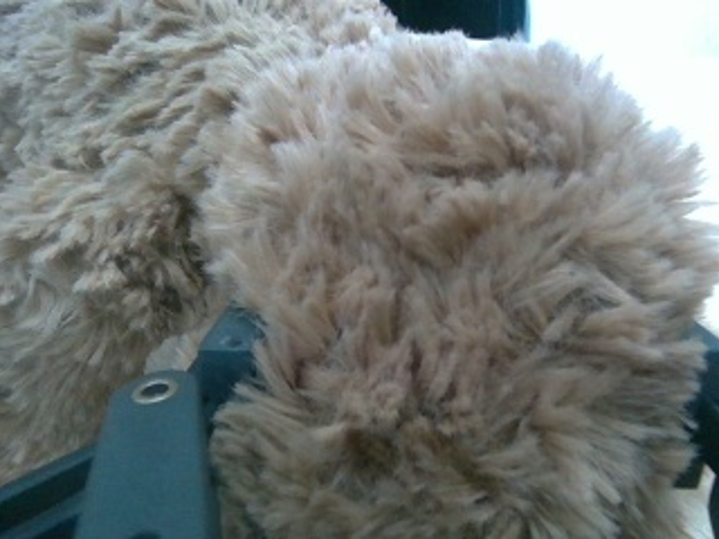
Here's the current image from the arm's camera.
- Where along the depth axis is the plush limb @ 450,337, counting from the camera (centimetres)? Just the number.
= 6.8
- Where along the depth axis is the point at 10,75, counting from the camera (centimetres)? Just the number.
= 14.6
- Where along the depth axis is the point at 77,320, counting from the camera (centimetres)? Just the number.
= 11.0
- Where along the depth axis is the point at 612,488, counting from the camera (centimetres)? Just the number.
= 6.3
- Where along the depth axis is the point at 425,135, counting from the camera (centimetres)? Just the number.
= 7.7
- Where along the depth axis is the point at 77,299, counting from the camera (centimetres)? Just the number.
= 11.0
